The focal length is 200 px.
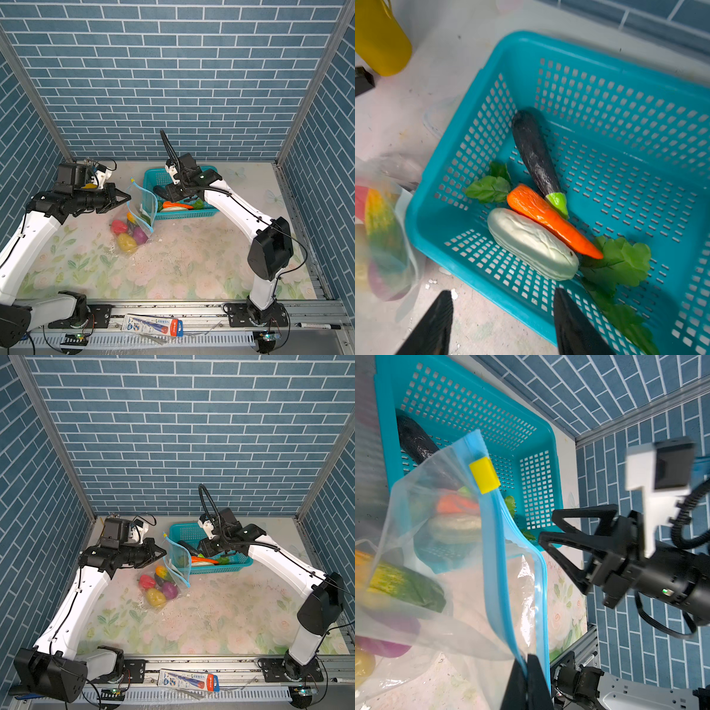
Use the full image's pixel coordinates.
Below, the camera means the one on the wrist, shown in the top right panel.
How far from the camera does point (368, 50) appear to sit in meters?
0.308

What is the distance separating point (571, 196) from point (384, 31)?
0.391 m

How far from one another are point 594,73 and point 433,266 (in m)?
0.327

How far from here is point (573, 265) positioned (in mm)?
253

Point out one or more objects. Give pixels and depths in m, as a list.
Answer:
- carrot (546,218): 0.269 m

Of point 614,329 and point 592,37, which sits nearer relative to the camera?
point 614,329

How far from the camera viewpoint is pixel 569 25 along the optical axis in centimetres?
38.0

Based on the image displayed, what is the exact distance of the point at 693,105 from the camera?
23.4 centimetres

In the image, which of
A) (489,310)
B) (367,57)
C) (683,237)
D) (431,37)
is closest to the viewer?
(489,310)

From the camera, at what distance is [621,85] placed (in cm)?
24.7

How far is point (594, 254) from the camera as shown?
0.273 metres

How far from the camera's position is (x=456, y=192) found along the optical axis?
0.253 metres

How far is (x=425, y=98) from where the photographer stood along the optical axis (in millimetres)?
349

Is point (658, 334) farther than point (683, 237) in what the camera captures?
No

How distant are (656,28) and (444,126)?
0.388 meters

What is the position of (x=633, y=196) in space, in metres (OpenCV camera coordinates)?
(0.137, 0.026, 0.308)

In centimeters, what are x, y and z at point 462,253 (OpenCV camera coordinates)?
(-7.7, 7.8, 20.4)

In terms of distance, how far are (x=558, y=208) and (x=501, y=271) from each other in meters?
0.112
